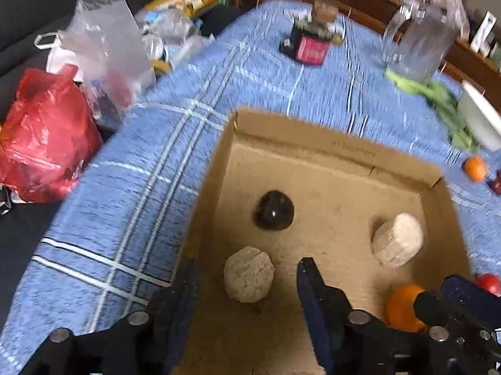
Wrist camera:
The estimated width of the pale rough chunk at (x=249, y=270) is three centimetres.
Comparing the white bowl at (x=473, y=108) and the pale rough chunk at (x=249, y=270), the more distant object is the white bowl.
